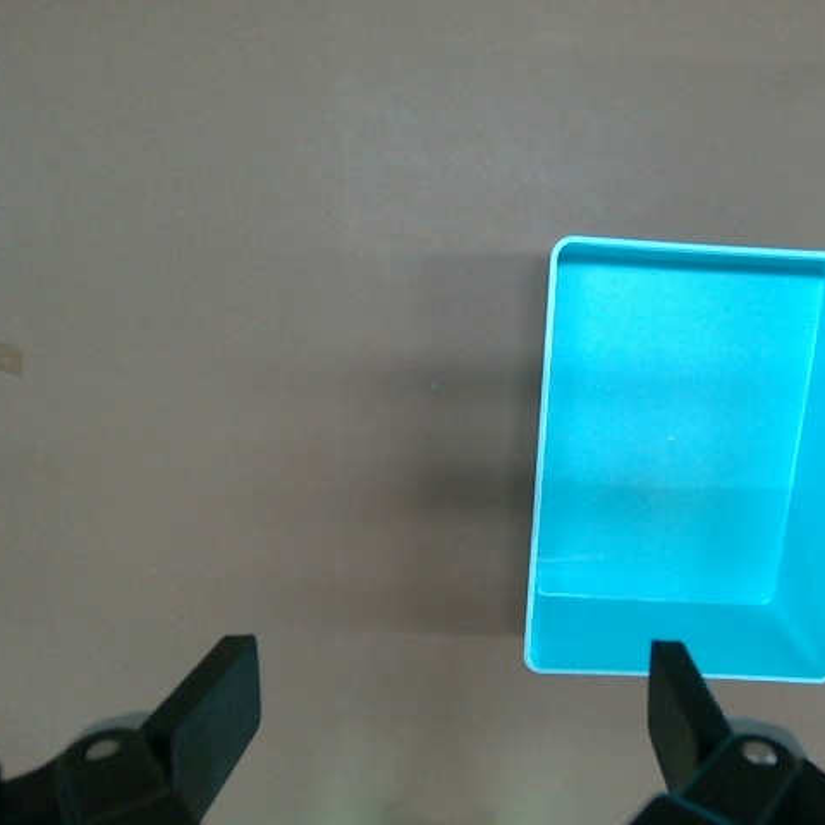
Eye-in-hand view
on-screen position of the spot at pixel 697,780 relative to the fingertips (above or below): below
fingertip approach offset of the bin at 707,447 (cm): 40.0
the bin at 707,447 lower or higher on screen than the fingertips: higher
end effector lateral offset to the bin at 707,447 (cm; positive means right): 18.7
